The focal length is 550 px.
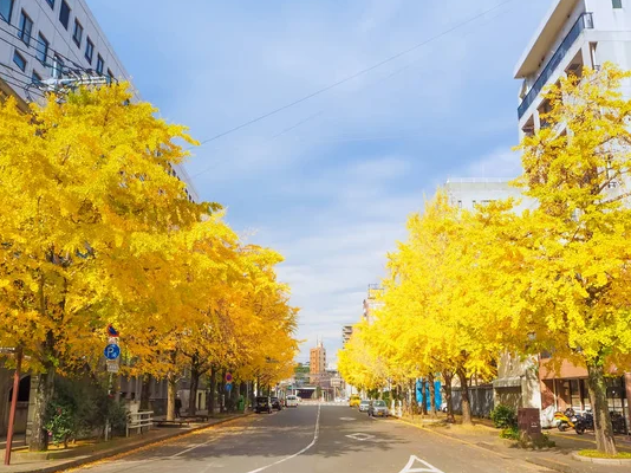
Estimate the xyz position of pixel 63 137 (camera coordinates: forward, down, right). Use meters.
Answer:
(12.84, -2.33, -5.96)

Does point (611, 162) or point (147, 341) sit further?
point (147, 341)

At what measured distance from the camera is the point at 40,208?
13400 millimetres

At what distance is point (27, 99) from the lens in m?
24.1

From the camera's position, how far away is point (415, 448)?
19.3 metres

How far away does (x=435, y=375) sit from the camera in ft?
117

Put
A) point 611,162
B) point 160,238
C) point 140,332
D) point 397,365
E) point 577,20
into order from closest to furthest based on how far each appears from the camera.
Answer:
point 160,238 < point 611,162 < point 140,332 < point 577,20 < point 397,365

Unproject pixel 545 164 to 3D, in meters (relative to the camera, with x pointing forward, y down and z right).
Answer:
(17.02, -2.20, 7.07)

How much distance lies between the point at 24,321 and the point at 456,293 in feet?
46.2

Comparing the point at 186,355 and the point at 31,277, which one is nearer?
the point at 31,277

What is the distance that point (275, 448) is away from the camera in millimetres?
18586

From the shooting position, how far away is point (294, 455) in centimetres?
1636

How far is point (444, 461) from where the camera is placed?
1557 centimetres

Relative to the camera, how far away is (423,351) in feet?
87.0

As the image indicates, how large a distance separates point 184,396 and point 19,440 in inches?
1674

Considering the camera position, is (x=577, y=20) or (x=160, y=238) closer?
(x=160, y=238)

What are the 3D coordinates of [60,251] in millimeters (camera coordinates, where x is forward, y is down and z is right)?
(14500, 396, -6807)

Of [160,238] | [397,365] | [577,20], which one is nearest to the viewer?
[160,238]

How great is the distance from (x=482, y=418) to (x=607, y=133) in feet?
99.0

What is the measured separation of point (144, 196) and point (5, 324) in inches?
187

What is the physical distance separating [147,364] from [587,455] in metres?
15.4

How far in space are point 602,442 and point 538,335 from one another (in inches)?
134

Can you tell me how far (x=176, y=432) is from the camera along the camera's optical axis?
964 inches
